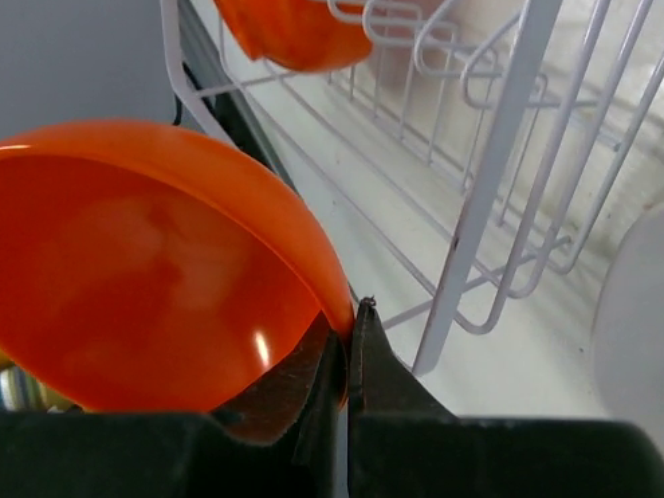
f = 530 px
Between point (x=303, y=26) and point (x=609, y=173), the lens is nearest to point (x=609, y=173).
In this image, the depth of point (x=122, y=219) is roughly seven inches.
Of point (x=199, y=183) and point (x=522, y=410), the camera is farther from point (x=522, y=410).
